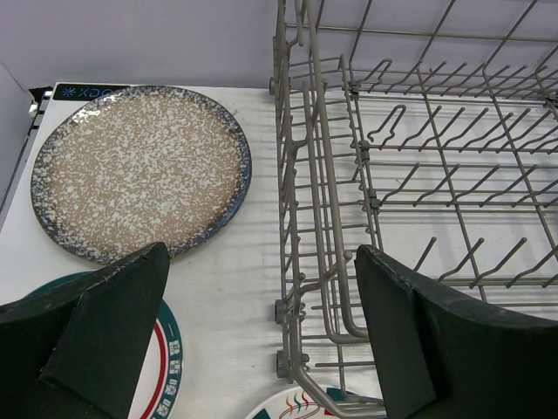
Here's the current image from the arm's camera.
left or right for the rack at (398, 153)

With the gripper as reference, the rack at (398, 153) sits to the right.

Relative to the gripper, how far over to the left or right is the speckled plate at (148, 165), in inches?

To be in line with the speckled plate at (148, 165), the fingertips should slide 6.3 inches left.

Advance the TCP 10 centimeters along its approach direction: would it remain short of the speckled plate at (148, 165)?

Yep

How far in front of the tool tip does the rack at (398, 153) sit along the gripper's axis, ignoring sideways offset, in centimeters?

Projected onto the approach axis, the distance from the fingertips to the rack at (398, 153) comes to 29.6 centimeters.

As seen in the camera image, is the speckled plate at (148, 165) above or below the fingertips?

The speckled plate at (148, 165) appears above the fingertips in the camera image.

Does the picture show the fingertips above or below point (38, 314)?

The fingertips appear above point (38, 314) in the picture.

